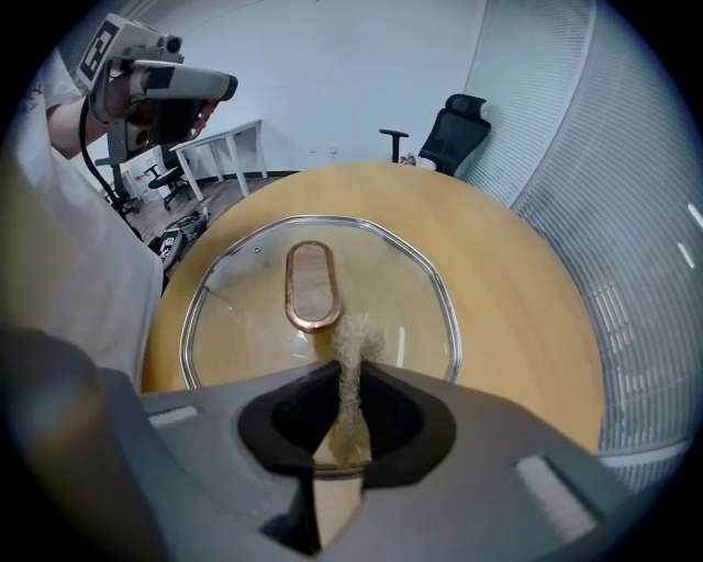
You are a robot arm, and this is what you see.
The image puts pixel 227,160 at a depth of 162 centimetres.
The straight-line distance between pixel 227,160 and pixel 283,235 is 259 centimetres.
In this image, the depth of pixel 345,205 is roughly 29 centimetres.
